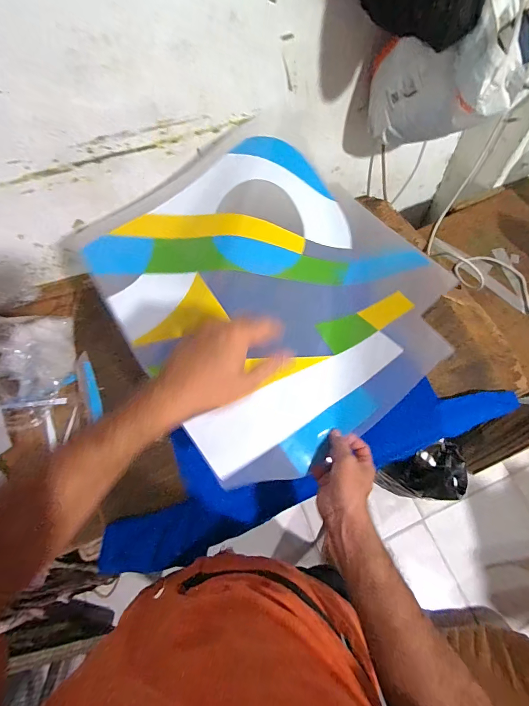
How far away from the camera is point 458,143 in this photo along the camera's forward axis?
94.4 cm

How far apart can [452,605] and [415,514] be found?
292mm

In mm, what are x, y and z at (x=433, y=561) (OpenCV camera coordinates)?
(614, 747, 1251)

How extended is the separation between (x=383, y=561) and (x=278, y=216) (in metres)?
0.533

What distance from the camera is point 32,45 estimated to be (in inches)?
19.90

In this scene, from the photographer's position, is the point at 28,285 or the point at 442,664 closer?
the point at 442,664

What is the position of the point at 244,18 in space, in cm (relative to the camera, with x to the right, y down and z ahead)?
(-3.1, -55.3, 55.4)

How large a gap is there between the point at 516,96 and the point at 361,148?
38.6 centimetres

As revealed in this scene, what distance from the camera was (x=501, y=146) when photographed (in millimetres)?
816

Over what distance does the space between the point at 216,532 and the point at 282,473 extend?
205mm

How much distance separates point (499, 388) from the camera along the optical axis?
664mm

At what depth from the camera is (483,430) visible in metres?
1.165

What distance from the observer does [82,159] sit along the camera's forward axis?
0.666m

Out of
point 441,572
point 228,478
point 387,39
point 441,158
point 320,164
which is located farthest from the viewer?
point 441,572

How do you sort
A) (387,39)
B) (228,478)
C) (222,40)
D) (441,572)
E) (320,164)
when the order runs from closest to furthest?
(228,478) < (222,40) < (387,39) < (320,164) < (441,572)

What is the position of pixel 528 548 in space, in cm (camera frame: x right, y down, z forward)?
(97.8, 71.7, 124.8)

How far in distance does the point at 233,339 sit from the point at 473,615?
1.434 metres

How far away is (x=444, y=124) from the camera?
59.3 centimetres

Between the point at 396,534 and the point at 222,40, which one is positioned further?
the point at 396,534

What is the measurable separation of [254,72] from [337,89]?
189 millimetres

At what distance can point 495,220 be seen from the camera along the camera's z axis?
84.1 cm

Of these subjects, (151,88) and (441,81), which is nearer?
(441,81)

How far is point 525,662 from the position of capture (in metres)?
0.911
